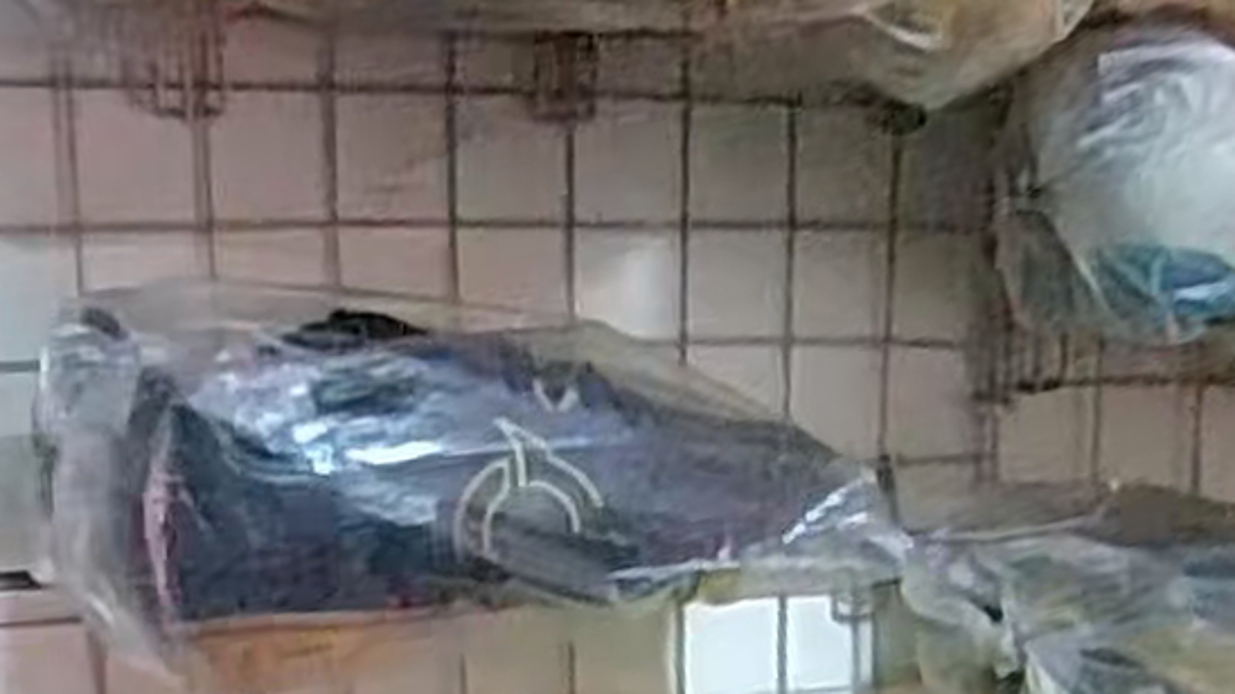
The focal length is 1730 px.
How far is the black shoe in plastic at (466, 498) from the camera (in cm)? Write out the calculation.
Opposite edges: (36, 493), (885, 493)
Physical size ≈ 28.1 cm
Size in the image = 885 - 36 = 849 px
Distance = focal length × physical size / size in the image = 1730 × 28.1 / 849 = 57.3 cm
